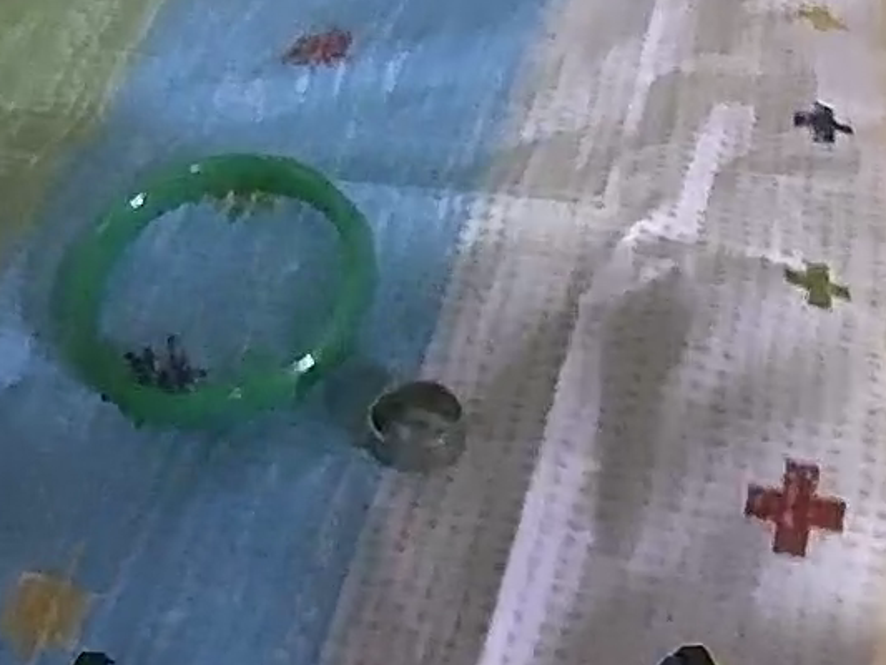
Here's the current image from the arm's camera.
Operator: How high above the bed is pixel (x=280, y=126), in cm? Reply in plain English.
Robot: Its height is 0.0 centimeters.
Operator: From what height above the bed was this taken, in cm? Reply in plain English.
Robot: It's 18.2 centimeters up.
